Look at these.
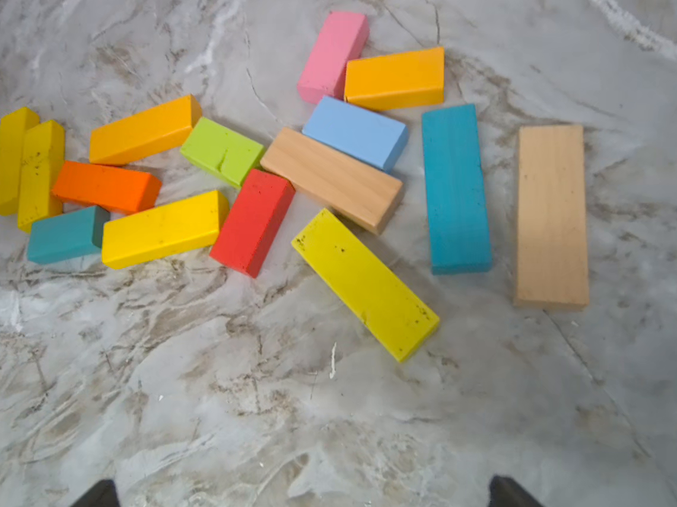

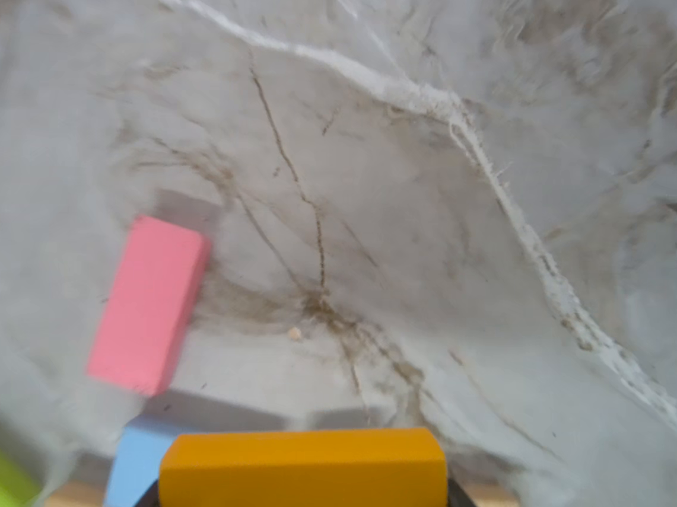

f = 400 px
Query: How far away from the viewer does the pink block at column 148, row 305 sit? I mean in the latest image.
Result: That's 14.9 centimetres.
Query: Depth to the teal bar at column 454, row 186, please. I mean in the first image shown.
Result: It's about 21.3 centimetres away.
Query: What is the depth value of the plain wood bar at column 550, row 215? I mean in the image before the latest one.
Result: About 19.4 centimetres from the camera.
